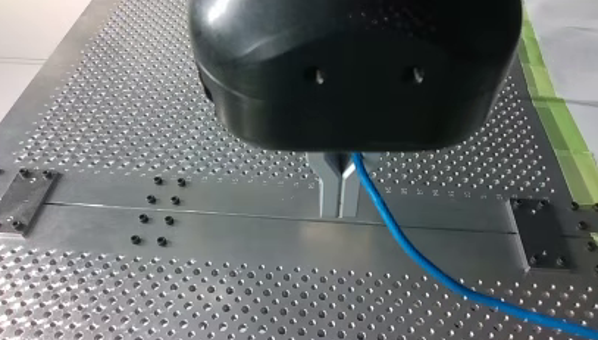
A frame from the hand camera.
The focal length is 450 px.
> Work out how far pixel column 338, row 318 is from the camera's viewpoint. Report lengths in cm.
45.5 centimetres
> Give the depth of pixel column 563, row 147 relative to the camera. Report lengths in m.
0.626 metres
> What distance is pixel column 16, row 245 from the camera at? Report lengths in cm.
51.2 centimetres
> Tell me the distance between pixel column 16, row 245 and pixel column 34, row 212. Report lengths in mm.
44 millimetres
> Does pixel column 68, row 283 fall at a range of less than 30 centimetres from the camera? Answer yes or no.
no
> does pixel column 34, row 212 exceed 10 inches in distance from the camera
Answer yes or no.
yes
